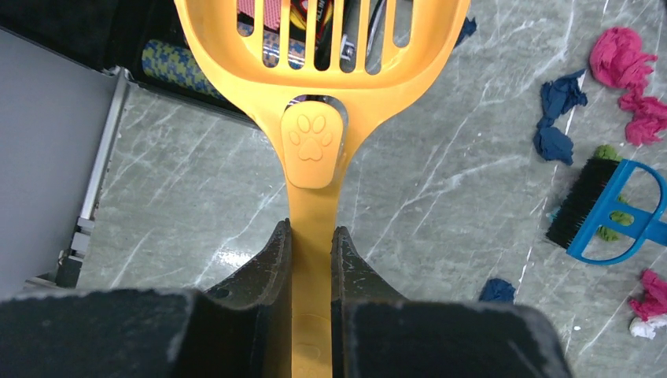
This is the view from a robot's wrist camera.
- Point (469, 43) vs point (401, 86), which is nearer the lens?
- point (401, 86)
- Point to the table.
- I can't tell, because I don't see any table.
- Taking depth into account, what's the distance between point (220, 173) and the orange scoop located at (313, 146)?
- approx. 30.9cm
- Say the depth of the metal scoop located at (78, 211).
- This image doesn't seem to have a metal scoop in it.
